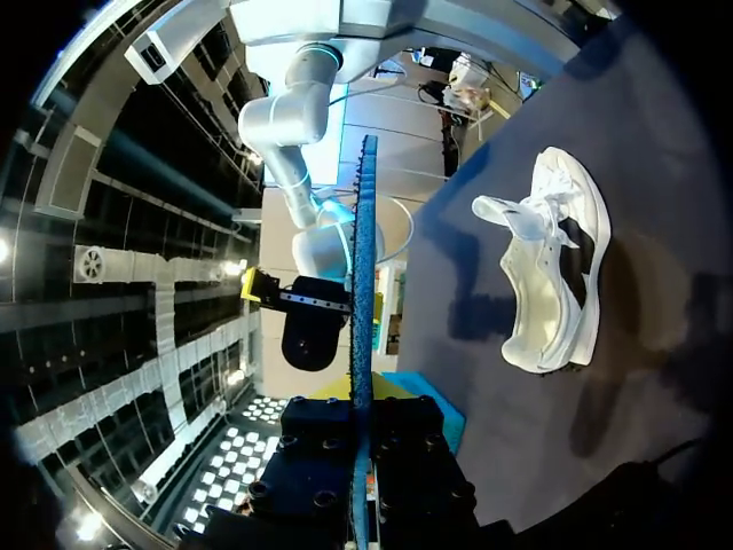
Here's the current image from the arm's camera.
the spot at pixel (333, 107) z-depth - 152 cm
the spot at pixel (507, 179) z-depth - 39 cm
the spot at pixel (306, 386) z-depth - 258 cm
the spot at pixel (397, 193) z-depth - 227 cm
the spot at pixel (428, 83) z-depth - 190 cm
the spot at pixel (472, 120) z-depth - 177 cm
